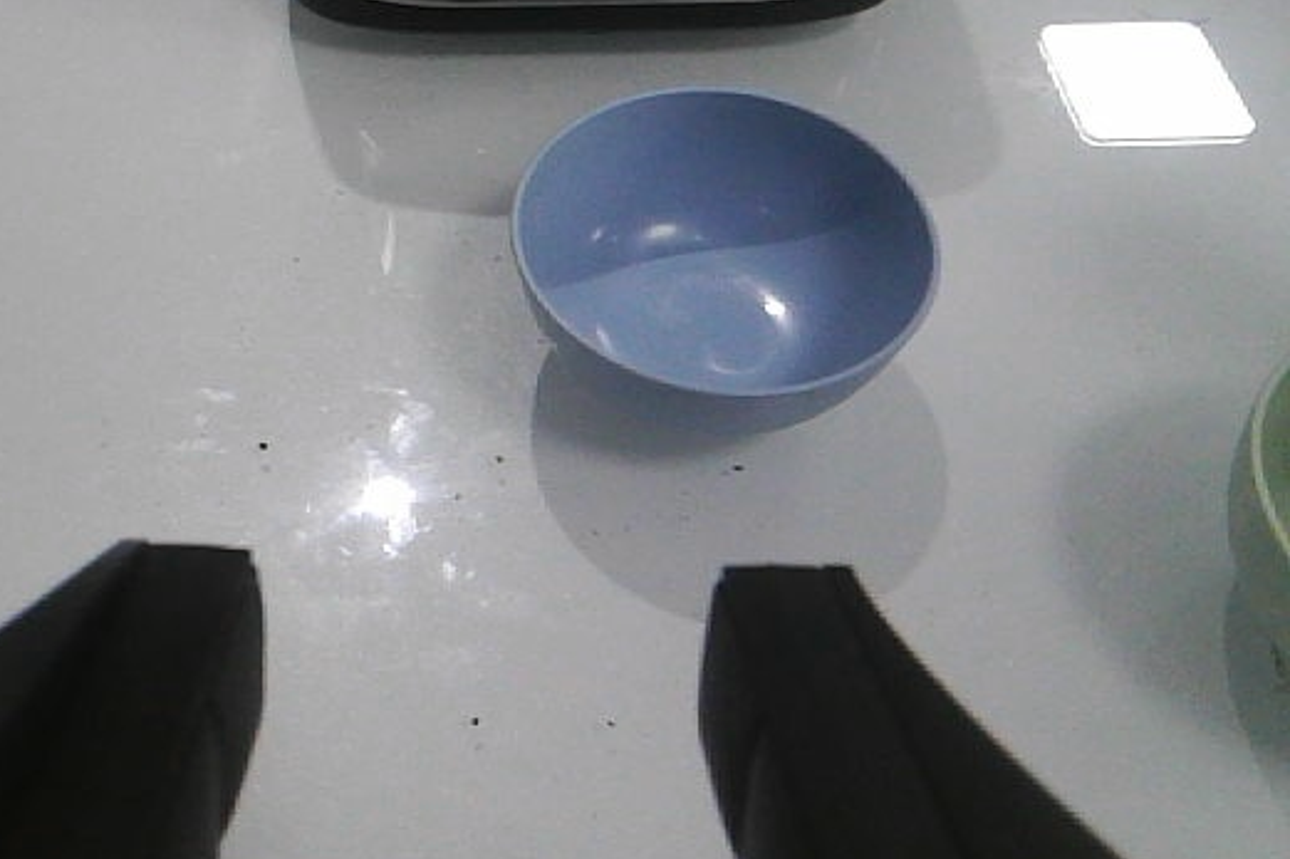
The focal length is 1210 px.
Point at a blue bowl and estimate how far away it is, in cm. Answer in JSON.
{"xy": [721, 241], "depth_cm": 44.8}
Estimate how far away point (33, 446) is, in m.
0.402
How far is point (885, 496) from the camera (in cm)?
39.2
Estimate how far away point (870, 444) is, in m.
0.405
